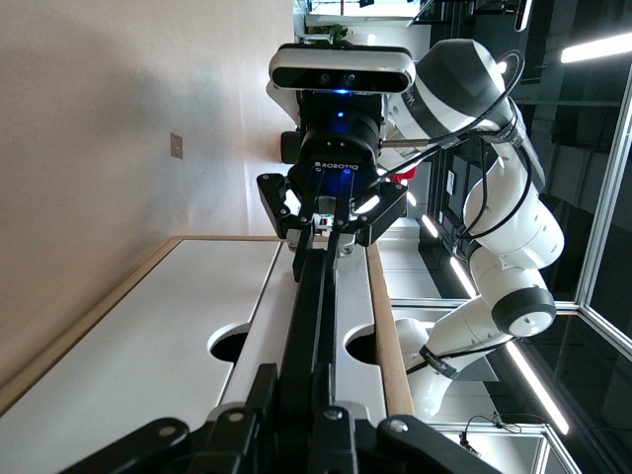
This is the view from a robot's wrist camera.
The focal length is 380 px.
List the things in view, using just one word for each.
Robot, gripper, camera, cables, wall, lights, holes, frame

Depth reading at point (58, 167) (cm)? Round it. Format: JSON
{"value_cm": 23}

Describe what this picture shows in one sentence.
A sideways view from a gripper's camera shows a white robot arm with a black gripper and a camera beside a white surface with round holes, with a plain wall on one side and bright strip lights on the other.

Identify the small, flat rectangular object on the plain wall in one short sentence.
It is a wall plate, like an outlet or switch cover.

